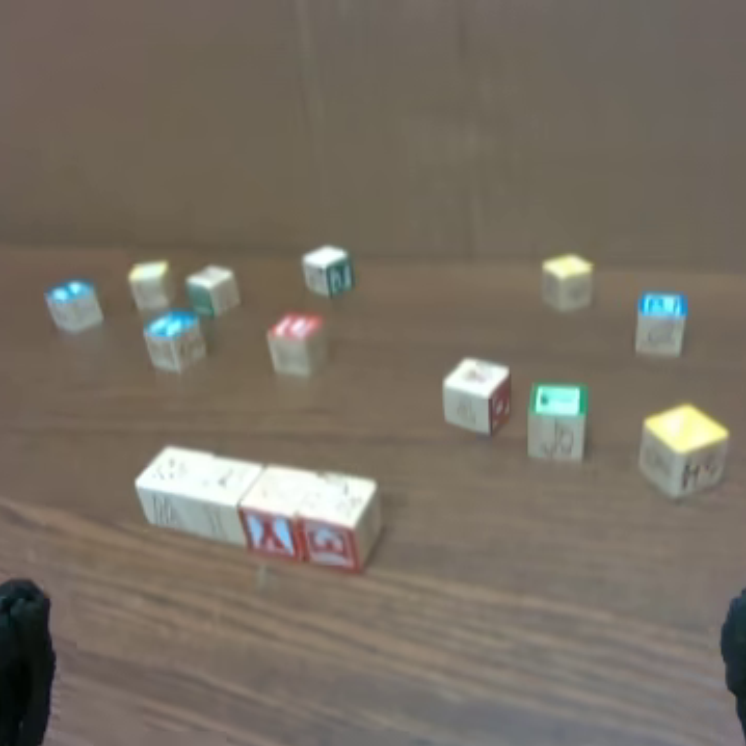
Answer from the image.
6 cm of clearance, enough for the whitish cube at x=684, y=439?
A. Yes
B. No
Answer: A
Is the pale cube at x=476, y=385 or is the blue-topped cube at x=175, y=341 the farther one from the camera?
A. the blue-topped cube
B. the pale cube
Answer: A
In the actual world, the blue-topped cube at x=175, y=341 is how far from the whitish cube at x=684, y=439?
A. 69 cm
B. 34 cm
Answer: B
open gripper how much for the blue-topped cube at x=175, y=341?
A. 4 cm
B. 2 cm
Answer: A
